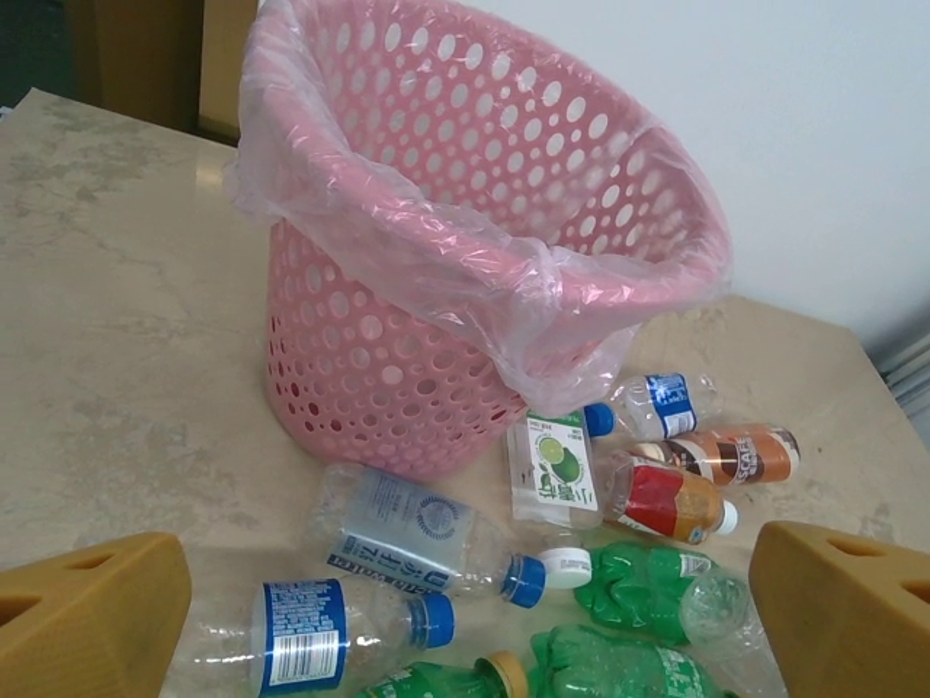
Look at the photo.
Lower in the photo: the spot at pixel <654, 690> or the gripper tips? The spot at pixel <654, 690>.
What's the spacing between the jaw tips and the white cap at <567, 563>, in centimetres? 33.2 cm.
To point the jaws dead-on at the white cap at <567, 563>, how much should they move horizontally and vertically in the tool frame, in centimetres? Right 7.3 cm and down 23.8 cm.
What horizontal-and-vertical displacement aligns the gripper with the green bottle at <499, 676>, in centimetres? Right 2.1 cm and down 24.4 cm.
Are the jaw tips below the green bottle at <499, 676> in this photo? No.
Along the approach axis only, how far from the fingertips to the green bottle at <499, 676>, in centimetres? 14.0 cm.
